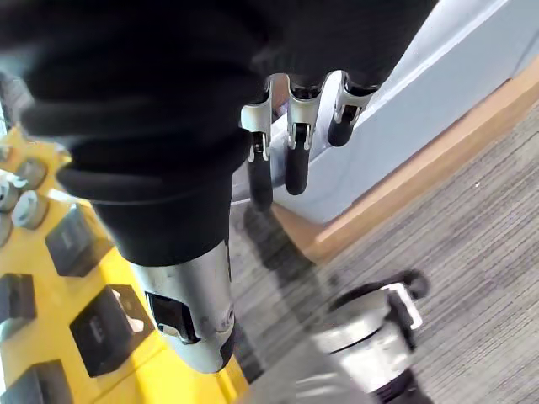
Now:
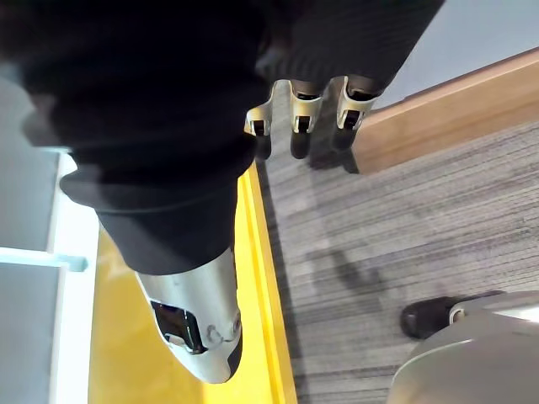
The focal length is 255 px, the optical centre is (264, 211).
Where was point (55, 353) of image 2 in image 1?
out of view
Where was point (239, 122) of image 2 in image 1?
on the gripper
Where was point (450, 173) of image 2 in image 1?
[400, 243]
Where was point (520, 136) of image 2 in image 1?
[443, 193]
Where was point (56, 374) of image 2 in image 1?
out of view
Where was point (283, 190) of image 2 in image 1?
[247, 303]
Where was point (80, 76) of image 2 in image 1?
on the gripper
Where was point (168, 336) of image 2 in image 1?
on the gripper
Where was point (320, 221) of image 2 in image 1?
[300, 329]
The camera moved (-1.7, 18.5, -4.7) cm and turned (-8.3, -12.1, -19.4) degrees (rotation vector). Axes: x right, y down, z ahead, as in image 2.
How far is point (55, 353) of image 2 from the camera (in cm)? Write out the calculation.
Match in image 1: out of view, so can't triangulate
Depth ≈ 77.3 cm
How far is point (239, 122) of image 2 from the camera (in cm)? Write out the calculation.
Match in image 1: it moves with the camera, so can't triangulate
Depth ≈ 6.1 cm
